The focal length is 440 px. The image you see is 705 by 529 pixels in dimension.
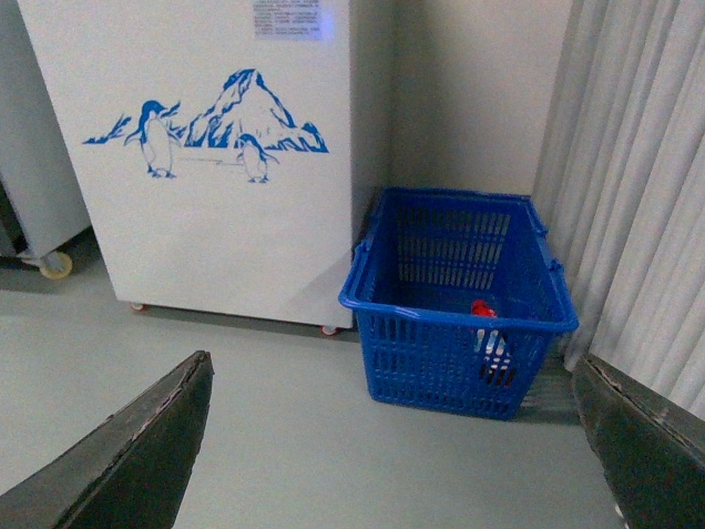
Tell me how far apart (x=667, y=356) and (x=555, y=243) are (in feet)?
1.237

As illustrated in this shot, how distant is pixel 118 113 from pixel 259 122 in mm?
244

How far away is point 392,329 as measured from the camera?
693 millimetres

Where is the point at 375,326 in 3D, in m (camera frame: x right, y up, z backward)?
(0.035, -0.096, -0.686)

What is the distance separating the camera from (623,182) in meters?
0.635

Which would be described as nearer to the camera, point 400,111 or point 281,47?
point 281,47

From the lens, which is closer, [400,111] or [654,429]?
[654,429]

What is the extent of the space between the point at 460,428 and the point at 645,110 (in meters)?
0.550

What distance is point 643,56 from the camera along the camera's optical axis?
1.935 ft

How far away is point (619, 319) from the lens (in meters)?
0.662

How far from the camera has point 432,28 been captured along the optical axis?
90.5 cm

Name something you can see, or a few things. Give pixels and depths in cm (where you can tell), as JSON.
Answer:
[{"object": "blue plastic basket", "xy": [458, 303], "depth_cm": 103.1}, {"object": "drink", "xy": [486, 332]}]

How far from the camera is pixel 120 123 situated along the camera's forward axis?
0.729 m

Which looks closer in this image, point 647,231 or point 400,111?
point 647,231

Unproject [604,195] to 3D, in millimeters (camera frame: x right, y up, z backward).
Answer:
(402, 110, -700)

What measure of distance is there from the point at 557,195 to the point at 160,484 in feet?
3.237

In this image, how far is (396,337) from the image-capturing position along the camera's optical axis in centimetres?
69.8

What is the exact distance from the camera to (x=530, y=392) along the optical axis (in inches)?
31.58
